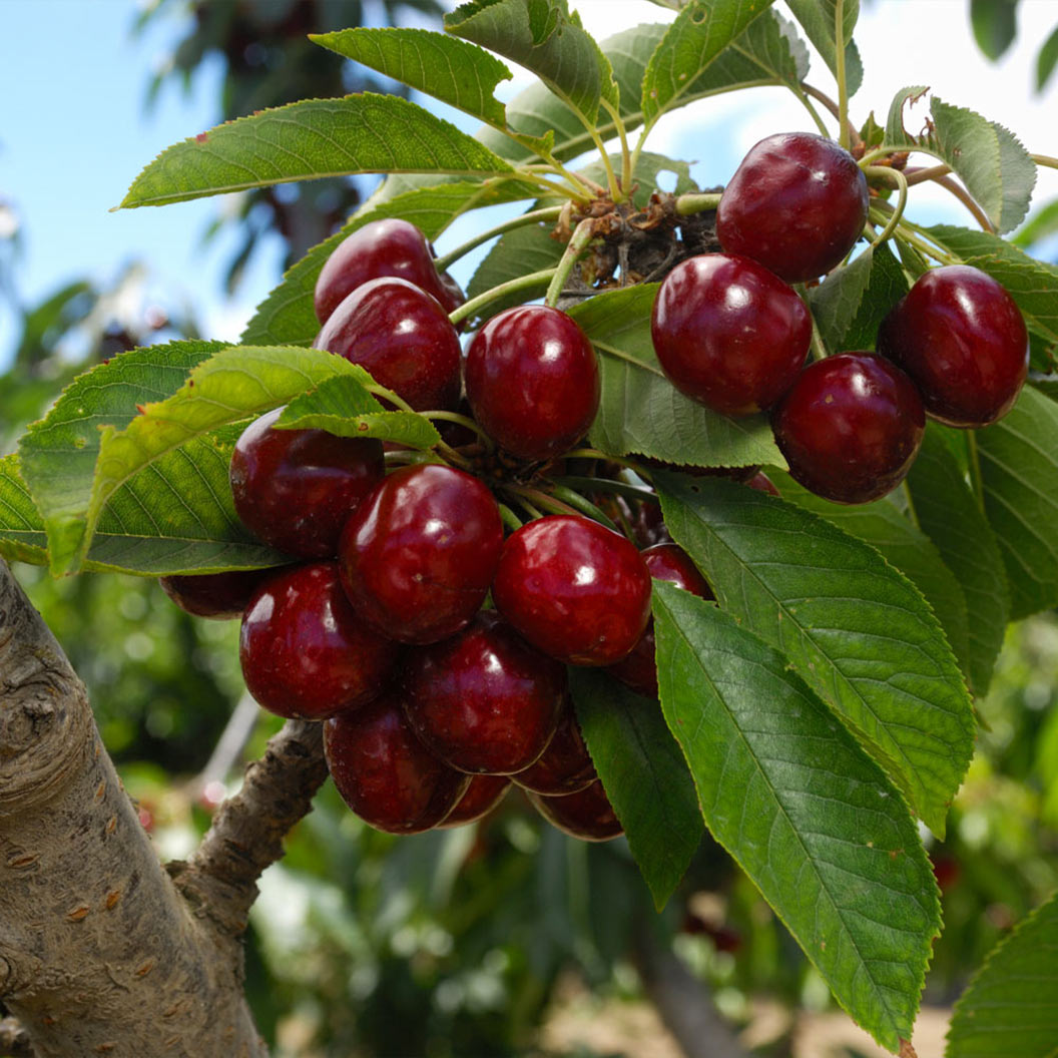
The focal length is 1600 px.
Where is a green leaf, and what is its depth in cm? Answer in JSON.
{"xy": [802, 812], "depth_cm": 24.1}
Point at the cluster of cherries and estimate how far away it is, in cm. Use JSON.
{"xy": [556, 571], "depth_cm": 23.9}
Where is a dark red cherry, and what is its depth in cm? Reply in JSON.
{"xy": [421, 552], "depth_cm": 23.4}
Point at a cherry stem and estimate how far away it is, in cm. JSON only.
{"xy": [495, 231], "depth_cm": 31.0}
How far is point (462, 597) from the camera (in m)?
0.240
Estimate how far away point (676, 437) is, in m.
0.265
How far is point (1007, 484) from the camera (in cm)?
33.7
